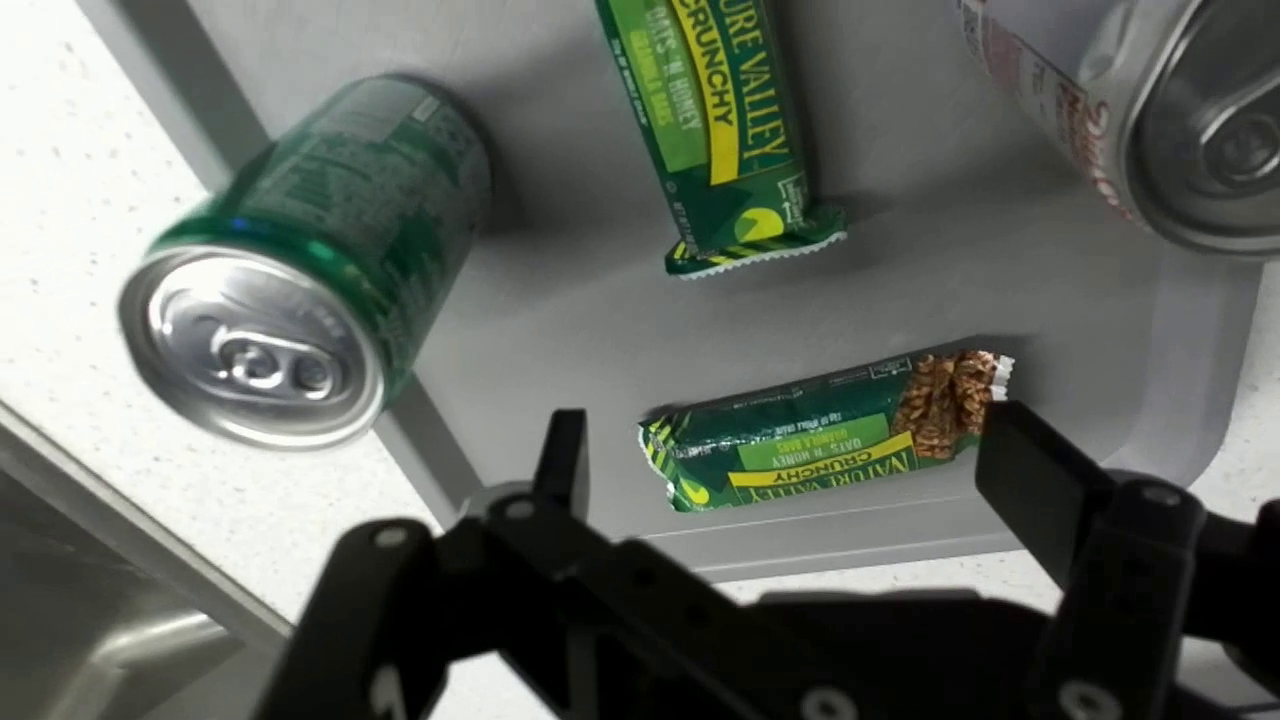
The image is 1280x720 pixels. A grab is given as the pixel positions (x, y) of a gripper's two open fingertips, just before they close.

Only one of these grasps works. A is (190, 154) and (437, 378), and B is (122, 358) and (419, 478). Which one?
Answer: A

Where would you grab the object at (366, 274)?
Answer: [[161, 167], [452, 378]]

